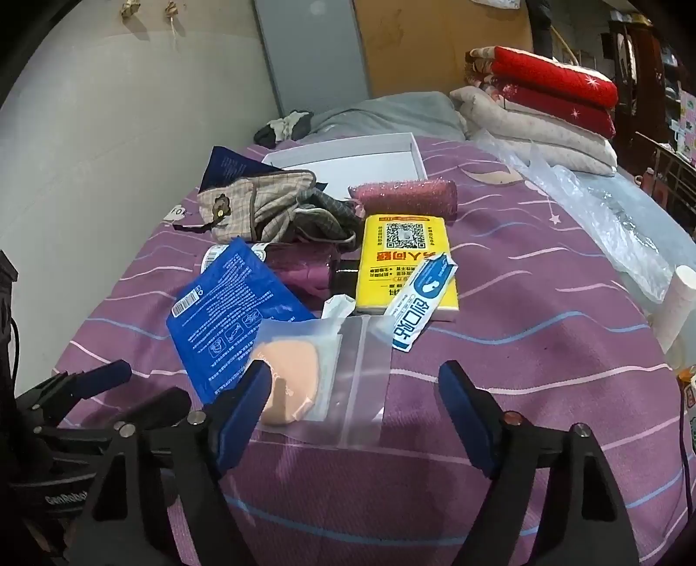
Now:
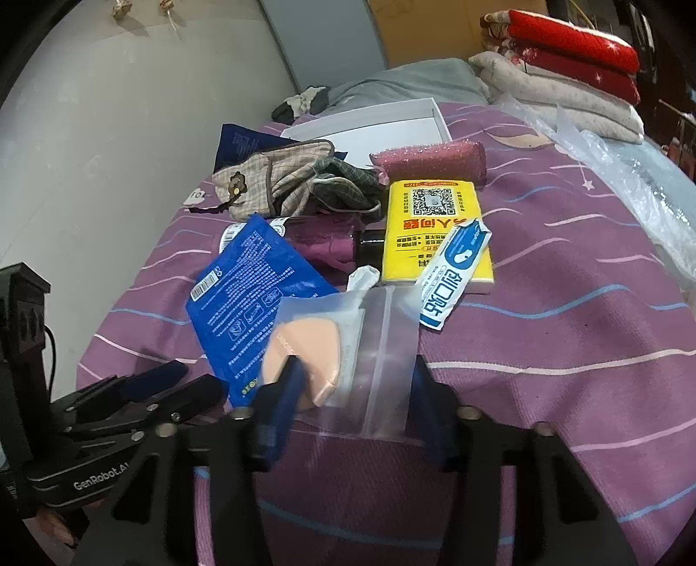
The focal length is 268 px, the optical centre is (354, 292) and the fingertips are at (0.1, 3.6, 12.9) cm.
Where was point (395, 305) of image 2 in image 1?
[370, 331]
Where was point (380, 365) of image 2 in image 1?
[356, 384]
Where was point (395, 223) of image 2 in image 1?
[369, 254]
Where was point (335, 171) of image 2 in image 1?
[316, 202]
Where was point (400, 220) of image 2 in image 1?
[374, 252]
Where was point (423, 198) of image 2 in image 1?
[396, 232]
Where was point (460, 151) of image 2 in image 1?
[433, 188]
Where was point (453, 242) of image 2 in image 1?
[422, 274]
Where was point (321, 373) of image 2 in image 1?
[301, 390]
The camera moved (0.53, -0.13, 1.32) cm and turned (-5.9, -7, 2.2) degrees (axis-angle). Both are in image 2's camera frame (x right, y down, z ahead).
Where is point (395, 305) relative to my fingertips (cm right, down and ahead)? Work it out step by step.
Match in image 1: (370, 331)
Lens distortion: small
With the camera's turn undone = (370, 331) rotated by (5.9, 7, -2.2) degrees = (404, 302)
Disparity in x = 404 - 395 = 9 px, too small to triangulate
Depth ≈ 13.2 cm
Right of the camera = (x - centre x) * depth / focal length = (395 - 354) * 13.2 / 268 = 2.0 cm
Down from the camera = (y - centre y) * depth / focal length = (305 - 292) * 13.2 / 268 = 0.6 cm
Offset = (right, down, depth) - fingertips = (2.0, 0.6, 13.2) - (0.1, 3.6, 12.9) = (1.9, -3.0, 0.3) cm
Is that point where the fingertips would close? no
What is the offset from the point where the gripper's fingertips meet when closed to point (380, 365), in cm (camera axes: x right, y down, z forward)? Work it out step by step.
Match in image 1: (356, 384)
Lens distortion: too large to triangulate
Depth ≈ 11.7 cm
Right of the camera = (x - centre x) * depth / focal length = (380 - 354) * 11.7 / 268 = 1.1 cm
Down from the camera = (y - centre y) * depth / focal length = (365 - 292) * 11.7 / 268 = 3.2 cm
Offset = (right, down, depth) - fingertips = (1.1, 3.2, 11.7) - (0.1, 3.6, 12.9) = (1.0, -0.4, -1.2) cm
Is that point where the fingertips would close? yes
